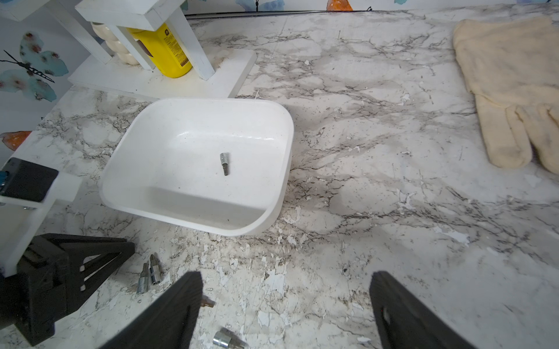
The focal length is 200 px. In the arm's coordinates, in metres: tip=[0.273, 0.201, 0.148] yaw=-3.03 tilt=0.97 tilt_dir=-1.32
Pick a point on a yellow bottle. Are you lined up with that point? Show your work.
Yellow bottle: pixel (158, 42)
Spot straight below the gripper: (305, 285)
Error right in the picture ≈ -0.219 m
Error up in the picture ≈ 0.326 m
Picture right, in the arm's axes = (cos(yaw), sin(yaw)) = (cos(-3.03), sin(-3.03)) = (-0.994, -0.111)
Picture up, in the arm's axes = (-sin(yaw), cos(yaw)) = (0.111, -0.994)
Move = error right · picture right + error up · picture up = -0.219 · (-0.994, -0.111) + 0.326 · (0.111, -0.994) = (0.254, -0.300) m
Target = tip + move = (0.273, 0.201) + (0.254, -0.300) = (0.527, -0.099) m
Length of the move = √(0.254² + (-0.300)²) = 0.393 m
Lined up (within 0.02 m)? 0.393 ≥ 0.02, so no
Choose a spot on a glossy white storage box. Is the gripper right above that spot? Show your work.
Glossy white storage box: pixel (164, 181)
Spot straight below the gripper: (305, 285)
Error right in the picture ≈ -0.217 m
Error up in the picture ≈ 0.134 m
Picture right, in the arm's axes = (cos(yaw), sin(yaw)) = (cos(-3.03), sin(-3.03)) = (-0.994, -0.111)
Picture up, in the arm's axes = (-sin(yaw), cos(yaw)) = (0.111, -0.994)
Move = error right · picture right + error up · picture up = -0.217 · (-0.994, -0.111) + 0.134 · (0.111, -0.994) = (0.231, -0.109) m
Target = tip + move = (0.273, 0.201) + (0.231, -0.109) = (0.504, 0.092) m
Length of the move = √(0.231² + (-0.109)²) = 0.255 m
Lined up (within 0.02 m)? 0.255 ≥ 0.02, so no
